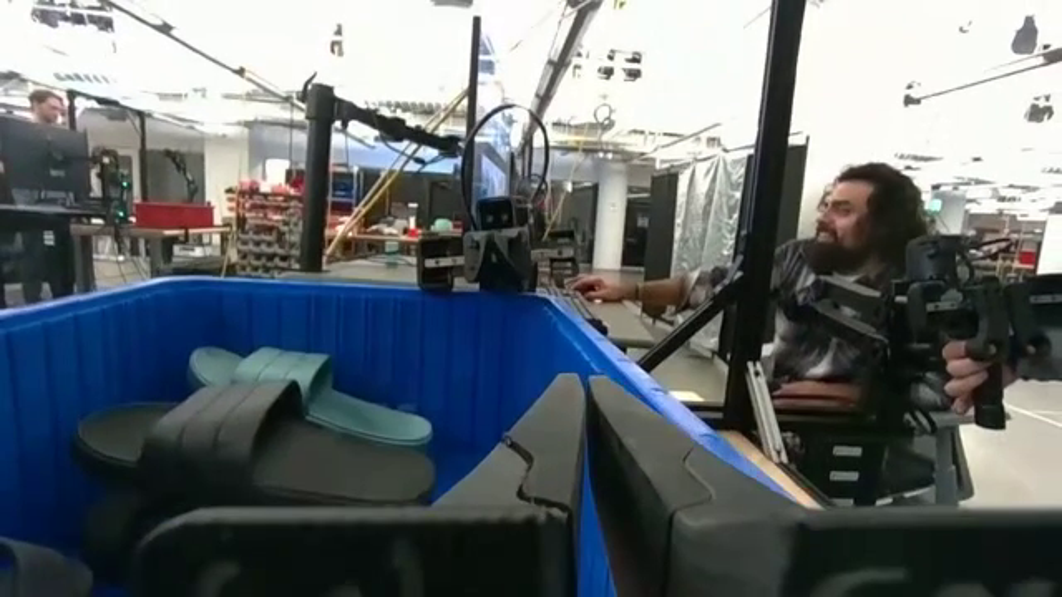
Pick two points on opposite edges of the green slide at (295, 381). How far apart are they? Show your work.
Actual size ~ 26.9 cm
Edges: (194, 350), (428, 423)
Apparent size = sqrt((428 - 194)**2 + (423 - 350)**2) = 245 px
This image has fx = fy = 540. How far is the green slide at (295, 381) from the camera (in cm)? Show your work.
Depth = focal length * actual size / apparent size = 540 * 26.9 / 245 = 59.3 cm
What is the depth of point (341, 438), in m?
0.520
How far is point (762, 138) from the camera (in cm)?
70.3
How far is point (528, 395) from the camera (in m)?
0.603
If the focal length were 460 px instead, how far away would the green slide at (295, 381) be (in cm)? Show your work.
Depth = focal length * actual size / apparent size = 460 * 26.9 / 245 = 50.5 cm
